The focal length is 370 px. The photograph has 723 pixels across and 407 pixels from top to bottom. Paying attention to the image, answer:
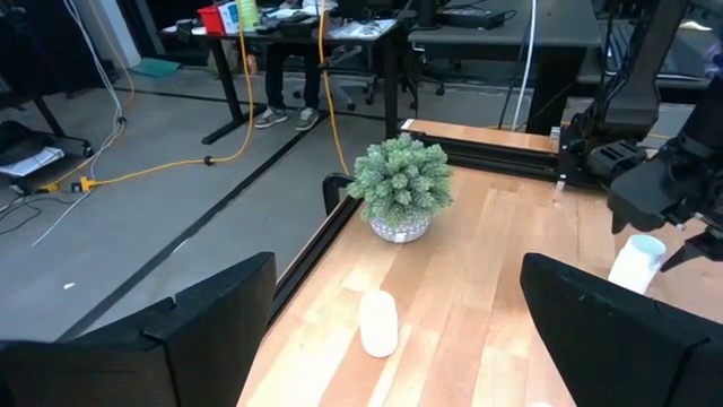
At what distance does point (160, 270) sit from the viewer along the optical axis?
6.073ft

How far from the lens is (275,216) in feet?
7.061

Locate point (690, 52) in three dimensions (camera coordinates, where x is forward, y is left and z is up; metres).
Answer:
(0.907, -0.817, 0.389)

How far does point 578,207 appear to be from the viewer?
59.4 centimetres

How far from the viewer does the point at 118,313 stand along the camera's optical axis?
1646 millimetres

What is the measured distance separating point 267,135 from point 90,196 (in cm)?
132.1

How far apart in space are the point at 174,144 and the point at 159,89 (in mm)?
1651

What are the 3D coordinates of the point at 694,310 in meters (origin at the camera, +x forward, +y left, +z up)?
(0.429, -0.391, -0.121)

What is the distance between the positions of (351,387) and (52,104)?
5.064 meters

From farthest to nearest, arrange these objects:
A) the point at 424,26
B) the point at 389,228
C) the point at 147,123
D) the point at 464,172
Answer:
1. the point at 147,123
2. the point at 424,26
3. the point at 464,172
4. the point at 389,228

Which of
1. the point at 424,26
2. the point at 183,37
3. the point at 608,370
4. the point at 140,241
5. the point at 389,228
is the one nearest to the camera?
the point at 608,370

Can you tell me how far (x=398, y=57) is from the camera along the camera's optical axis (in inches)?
85.59

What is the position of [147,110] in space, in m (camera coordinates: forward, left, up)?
(3.696, 2.213, 0.993)

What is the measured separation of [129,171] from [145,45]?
117.98 inches

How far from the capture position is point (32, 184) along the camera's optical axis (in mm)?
2595

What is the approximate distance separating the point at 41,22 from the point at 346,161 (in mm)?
3117

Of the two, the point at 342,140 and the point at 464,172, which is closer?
the point at 464,172

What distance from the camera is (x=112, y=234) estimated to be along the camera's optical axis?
6.990ft

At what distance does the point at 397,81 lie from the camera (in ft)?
7.506

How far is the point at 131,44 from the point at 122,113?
154.8 centimetres

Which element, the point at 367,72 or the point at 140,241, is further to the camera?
the point at 367,72

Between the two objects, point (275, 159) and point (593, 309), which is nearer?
point (593, 309)

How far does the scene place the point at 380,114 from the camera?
320.4 centimetres
